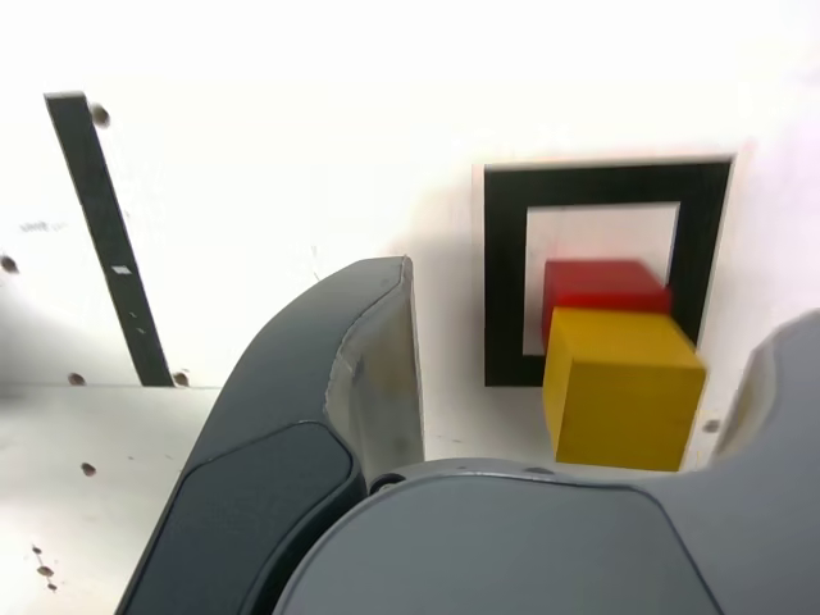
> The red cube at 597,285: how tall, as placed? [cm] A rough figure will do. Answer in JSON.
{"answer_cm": 4}
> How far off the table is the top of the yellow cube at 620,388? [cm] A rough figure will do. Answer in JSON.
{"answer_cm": 8}
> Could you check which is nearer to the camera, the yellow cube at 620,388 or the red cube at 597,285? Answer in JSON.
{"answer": "yellow cube"}
